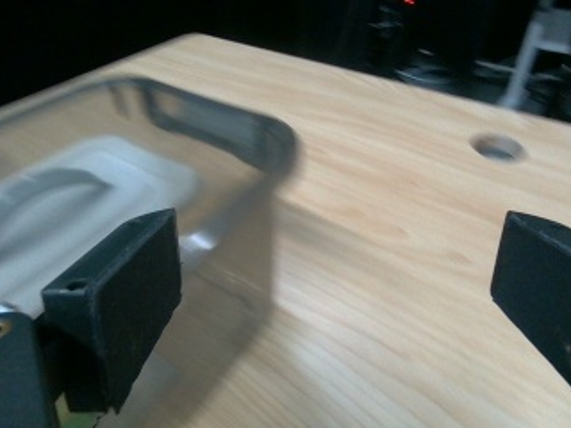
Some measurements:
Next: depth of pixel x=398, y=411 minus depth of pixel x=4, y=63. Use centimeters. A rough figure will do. -51 cm
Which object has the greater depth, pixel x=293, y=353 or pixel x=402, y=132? Pixel x=402, y=132
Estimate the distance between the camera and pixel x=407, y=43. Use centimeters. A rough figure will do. 197 cm
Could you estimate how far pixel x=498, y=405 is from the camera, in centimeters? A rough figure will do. 21 cm
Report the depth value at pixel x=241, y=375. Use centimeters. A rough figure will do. 23 cm
